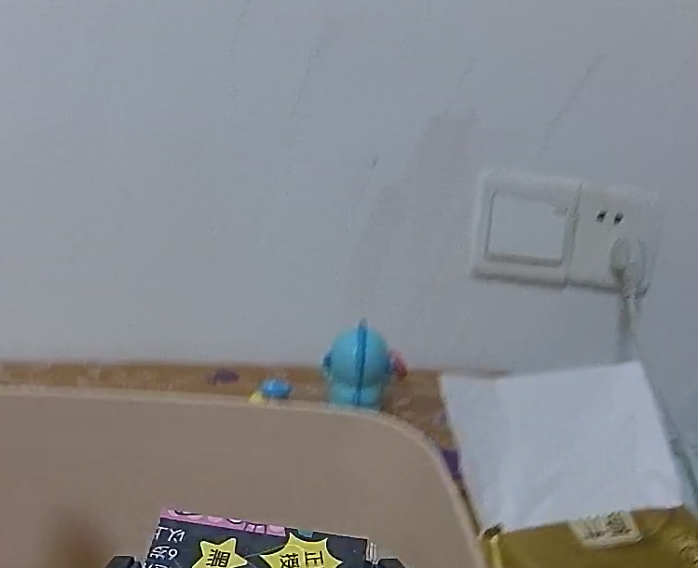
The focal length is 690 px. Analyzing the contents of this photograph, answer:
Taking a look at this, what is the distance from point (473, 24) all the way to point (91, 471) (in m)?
0.427

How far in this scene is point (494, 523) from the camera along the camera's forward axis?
27.8 cm

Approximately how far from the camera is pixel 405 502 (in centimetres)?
24.9

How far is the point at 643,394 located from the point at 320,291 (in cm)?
29.5

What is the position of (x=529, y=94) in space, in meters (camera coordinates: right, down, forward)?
(0.146, -0.155, 0.534)

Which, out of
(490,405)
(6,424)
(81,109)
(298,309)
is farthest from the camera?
(298,309)

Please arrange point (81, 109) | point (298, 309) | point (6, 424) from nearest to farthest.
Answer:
point (6, 424), point (81, 109), point (298, 309)

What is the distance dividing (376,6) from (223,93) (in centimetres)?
13.5

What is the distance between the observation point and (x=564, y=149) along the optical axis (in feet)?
1.802

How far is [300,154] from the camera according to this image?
53.3cm

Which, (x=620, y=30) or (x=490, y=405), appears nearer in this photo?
(x=490, y=405)

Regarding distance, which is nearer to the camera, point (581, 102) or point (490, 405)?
point (490, 405)

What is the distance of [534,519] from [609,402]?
0.082 meters

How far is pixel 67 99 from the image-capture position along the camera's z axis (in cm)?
50.0

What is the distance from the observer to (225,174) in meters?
0.531

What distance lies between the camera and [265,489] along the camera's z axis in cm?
27.2

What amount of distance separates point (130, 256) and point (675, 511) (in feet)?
1.425

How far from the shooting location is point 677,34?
52.5 centimetres

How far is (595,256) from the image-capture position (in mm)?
574

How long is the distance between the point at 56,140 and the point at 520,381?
39.3 cm

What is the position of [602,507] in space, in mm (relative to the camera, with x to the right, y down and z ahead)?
(119, 97, 293)

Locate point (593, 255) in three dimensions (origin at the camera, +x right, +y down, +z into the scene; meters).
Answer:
(0.209, -0.030, 0.573)
